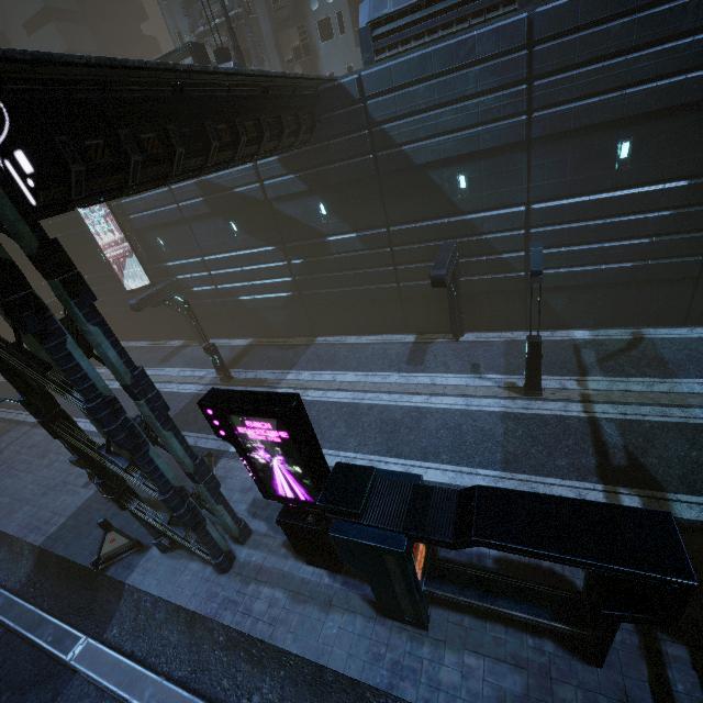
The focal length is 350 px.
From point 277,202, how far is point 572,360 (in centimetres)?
1573

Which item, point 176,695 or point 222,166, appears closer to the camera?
point 176,695

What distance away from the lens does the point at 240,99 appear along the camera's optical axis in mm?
10180

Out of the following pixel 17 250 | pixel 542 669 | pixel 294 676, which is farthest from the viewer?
pixel 17 250

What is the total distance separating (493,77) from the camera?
1237 cm

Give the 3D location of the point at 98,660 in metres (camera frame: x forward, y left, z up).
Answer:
(9.69, 6.98, -8.52)

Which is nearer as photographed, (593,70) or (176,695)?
(176,695)

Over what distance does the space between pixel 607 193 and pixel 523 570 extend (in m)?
13.3

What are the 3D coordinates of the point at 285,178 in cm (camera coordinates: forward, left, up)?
(1703, 322, 838)

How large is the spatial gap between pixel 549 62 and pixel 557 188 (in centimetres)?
410

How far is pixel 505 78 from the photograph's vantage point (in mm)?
12273

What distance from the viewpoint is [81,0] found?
33.1m

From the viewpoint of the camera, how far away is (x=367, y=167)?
15461 mm

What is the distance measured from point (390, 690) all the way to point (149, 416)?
8016 mm

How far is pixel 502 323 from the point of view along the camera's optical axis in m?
17.6

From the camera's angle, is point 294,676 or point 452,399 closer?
point 294,676

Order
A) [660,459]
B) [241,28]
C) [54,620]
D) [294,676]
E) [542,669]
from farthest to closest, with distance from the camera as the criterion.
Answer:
[241,28] → [54,620] → [660,459] → [294,676] → [542,669]

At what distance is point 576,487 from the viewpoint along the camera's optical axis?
10188 millimetres

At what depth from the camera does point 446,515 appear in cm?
673

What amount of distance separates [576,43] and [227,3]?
25.4 m

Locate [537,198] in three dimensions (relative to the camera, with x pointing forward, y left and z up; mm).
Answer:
(14109, -7474, 6151)

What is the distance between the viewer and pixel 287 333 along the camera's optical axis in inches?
909

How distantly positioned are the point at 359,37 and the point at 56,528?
2225cm
